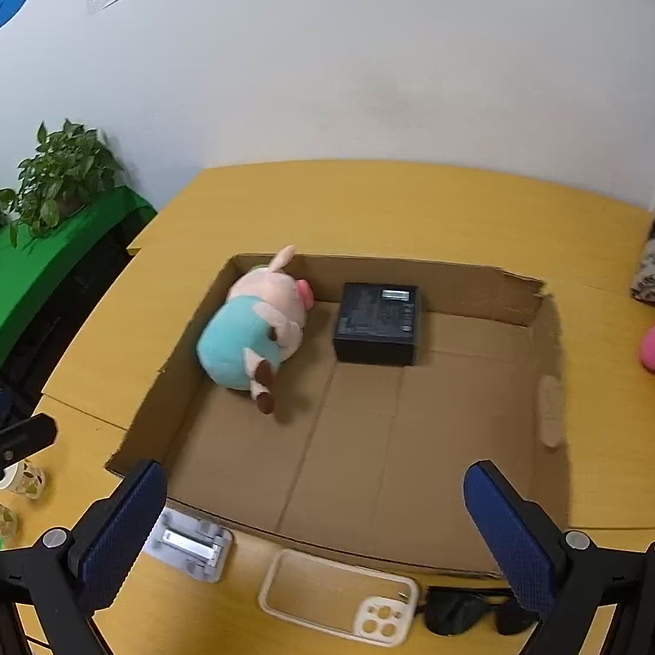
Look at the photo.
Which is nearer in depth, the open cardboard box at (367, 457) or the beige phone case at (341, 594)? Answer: The beige phone case
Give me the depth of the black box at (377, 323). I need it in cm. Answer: About 41.2 cm
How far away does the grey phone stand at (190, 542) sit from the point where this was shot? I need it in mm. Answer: About 330 mm
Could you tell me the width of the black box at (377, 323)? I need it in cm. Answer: About 9.6 cm
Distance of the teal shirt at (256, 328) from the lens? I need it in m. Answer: About 0.397 m
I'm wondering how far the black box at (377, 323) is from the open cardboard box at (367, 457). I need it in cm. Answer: About 15.2 cm
